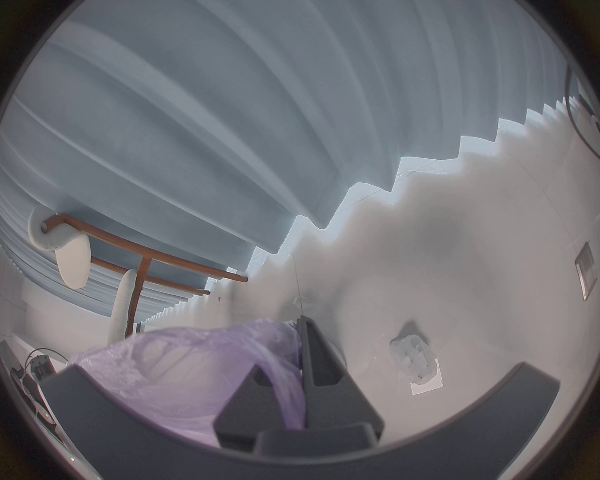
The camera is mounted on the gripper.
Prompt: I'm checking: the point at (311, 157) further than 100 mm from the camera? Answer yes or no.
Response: Yes.

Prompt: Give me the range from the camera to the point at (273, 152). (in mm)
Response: 284 mm.

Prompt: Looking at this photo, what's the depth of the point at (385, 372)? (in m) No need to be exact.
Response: 0.27 m.

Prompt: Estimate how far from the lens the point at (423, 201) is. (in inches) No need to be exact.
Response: 14 in.

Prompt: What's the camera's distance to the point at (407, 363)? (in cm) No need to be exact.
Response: 22 cm.

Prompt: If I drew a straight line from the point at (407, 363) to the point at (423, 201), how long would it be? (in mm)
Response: 393 mm.

